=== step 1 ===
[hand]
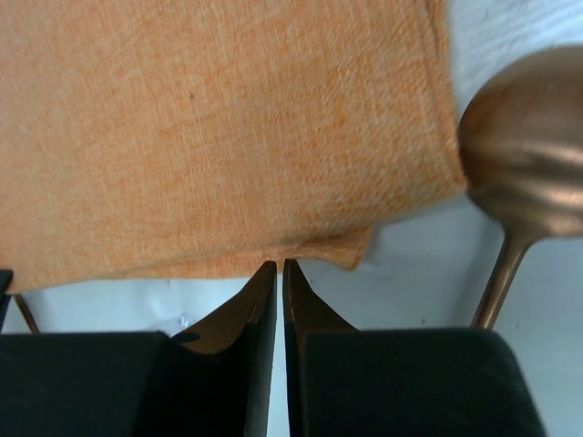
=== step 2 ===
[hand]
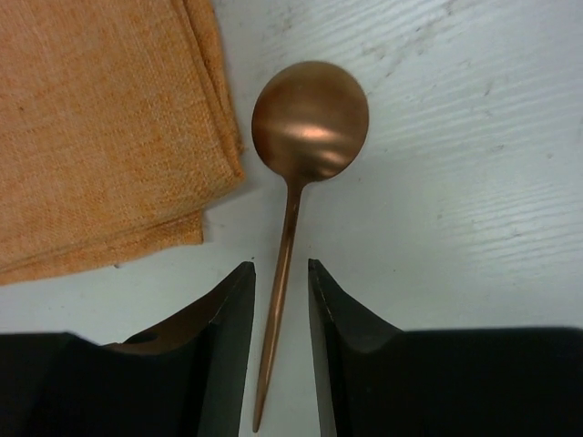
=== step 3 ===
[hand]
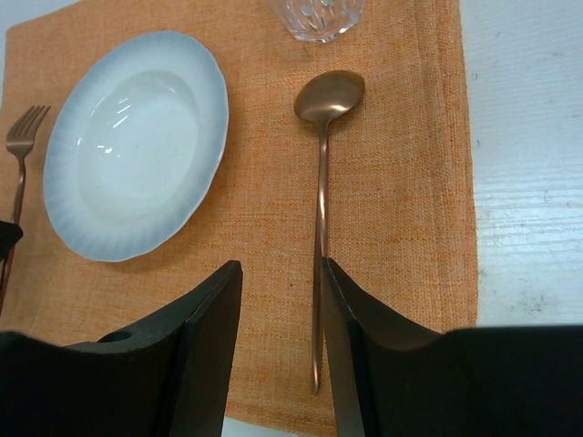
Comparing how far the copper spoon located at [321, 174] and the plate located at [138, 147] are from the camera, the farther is the plate.
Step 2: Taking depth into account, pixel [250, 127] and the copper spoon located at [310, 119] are 29 millimeters apart.
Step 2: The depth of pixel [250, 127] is 158 millimeters.
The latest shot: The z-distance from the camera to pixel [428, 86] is 213 millimeters.
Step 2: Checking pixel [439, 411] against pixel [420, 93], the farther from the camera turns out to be pixel [420, 93].
